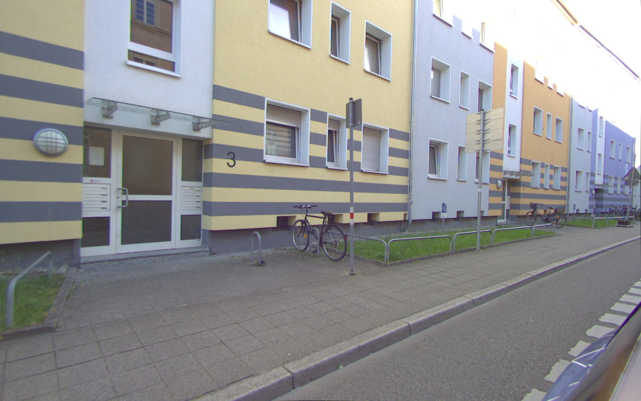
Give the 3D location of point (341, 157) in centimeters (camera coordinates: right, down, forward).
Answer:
(68, -104, 917)

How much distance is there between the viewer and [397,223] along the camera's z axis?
35.6 ft

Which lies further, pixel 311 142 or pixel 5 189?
pixel 311 142

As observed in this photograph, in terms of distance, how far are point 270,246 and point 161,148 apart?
337 centimetres

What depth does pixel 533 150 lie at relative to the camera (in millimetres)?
17244

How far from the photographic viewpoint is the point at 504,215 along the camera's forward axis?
16215mm

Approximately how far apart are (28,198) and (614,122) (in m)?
34.7

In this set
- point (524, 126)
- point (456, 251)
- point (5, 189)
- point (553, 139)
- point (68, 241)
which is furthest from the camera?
point (553, 139)

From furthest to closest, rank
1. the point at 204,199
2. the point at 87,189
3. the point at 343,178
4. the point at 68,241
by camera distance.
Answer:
the point at 343,178 → the point at 204,199 → the point at 87,189 → the point at 68,241

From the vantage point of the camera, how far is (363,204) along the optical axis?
31.0 ft

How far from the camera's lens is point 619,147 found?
87.3ft

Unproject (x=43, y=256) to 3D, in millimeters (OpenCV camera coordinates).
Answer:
(-3951, 830, 4796)

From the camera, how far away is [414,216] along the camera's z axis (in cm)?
1121

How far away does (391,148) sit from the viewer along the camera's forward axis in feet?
33.7

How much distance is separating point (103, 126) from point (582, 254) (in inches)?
438

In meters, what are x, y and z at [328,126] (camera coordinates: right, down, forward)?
(0.30, -1.72, 8.48)

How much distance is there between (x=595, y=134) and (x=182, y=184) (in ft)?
93.0

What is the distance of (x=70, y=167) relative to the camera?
16.5 ft

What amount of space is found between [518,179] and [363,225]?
1135 centimetres

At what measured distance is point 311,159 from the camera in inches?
321

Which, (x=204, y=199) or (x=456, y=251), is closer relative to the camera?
(x=204, y=199)

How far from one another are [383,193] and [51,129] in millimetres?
7948

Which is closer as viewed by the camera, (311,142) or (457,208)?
(311,142)
